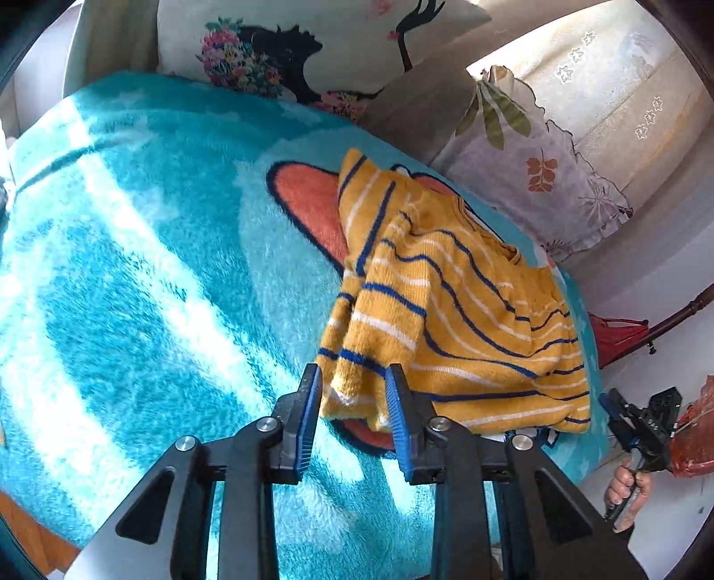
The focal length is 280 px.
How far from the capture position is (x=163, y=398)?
0.367 ft

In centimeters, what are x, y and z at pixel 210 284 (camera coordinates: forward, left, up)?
(15.3, 9.0, 0.9)

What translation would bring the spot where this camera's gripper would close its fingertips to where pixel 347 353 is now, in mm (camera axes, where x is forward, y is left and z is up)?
(11, 4, 7)

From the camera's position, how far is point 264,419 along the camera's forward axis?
76 mm

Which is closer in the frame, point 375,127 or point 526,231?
point 375,127

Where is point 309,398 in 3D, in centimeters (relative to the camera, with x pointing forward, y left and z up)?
(8.9, 1.6, -3.4)

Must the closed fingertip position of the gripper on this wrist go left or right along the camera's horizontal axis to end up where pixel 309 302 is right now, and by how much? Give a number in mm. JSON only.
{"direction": "left", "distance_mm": 31}

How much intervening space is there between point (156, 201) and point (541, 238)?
2.085ft

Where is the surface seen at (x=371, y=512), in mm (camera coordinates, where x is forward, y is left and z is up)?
(131, -10, -130)

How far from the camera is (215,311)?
0.481 ft

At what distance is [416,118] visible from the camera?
365 millimetres

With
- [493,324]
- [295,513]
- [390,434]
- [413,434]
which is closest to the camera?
[413,434]

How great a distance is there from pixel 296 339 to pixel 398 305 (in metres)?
0.07

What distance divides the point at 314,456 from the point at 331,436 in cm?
1.6

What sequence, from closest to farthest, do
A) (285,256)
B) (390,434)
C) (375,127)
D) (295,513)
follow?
(295,513)
(390,434)
(285,256)
(375,127)

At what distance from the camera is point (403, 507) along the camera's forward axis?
0.14 m

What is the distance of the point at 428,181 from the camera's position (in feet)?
1.19

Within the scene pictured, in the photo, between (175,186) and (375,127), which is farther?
(375,127)

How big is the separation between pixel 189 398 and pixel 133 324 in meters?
0.05

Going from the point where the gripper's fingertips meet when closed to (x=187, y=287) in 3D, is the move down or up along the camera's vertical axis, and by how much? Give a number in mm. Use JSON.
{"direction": "up", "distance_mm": 42}

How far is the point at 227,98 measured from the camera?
0.798 ft

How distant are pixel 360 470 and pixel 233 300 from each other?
0.426 feet

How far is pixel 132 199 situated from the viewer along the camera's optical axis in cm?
14.4

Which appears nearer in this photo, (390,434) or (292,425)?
(292,425)

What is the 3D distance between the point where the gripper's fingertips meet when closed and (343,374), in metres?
0.01

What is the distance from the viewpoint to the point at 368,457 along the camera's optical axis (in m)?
0.15

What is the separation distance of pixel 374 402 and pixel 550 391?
24.3 cm
